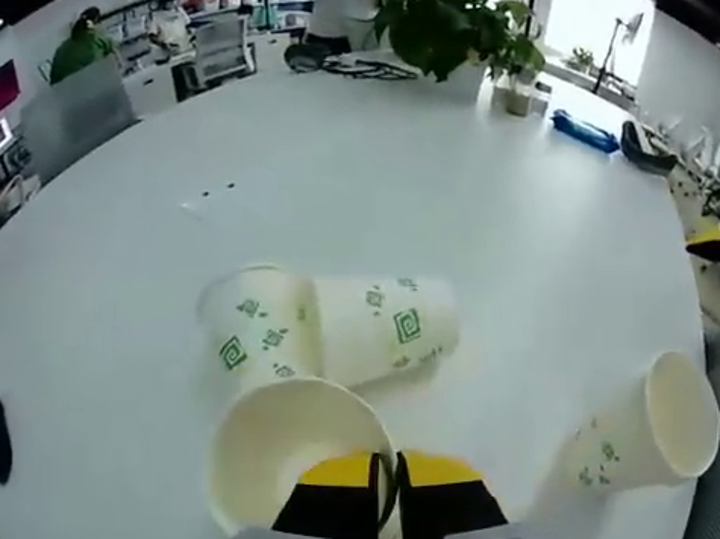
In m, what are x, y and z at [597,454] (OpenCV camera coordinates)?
(0.130, 0.099, 0.117)

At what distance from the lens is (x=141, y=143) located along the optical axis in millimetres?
537

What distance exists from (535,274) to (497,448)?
172 millimetres

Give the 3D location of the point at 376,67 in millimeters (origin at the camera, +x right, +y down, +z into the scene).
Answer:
(39, -626, 847)

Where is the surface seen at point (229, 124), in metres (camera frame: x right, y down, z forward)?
(-0.249, -0.278, 0.530)

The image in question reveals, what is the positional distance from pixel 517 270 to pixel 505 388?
0.12 m

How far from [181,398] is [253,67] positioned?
9.804 ft

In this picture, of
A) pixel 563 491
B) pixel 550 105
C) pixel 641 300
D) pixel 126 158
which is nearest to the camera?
pixel 563 491

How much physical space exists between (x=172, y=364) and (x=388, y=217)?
24.2 centimetres

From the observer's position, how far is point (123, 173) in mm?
442

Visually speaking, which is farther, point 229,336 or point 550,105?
point 550,105

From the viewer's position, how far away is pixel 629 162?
536 mm

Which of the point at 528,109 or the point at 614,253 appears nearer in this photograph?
the point at 614,253

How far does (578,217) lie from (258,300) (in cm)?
39.3

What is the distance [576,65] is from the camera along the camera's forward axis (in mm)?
2604

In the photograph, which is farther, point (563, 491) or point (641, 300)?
point (641, 300)

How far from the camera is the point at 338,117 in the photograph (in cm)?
52.8

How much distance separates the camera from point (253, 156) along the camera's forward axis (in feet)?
1.40

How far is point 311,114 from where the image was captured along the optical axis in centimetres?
54.1

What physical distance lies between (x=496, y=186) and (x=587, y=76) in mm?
3470

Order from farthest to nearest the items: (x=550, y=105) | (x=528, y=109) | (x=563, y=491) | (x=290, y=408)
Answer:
(x=550, y=105)
(x=528, y=109)
(x=563, y=491)
(x=290, y=408)

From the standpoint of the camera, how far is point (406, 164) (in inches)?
15.86

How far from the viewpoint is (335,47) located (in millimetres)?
1171
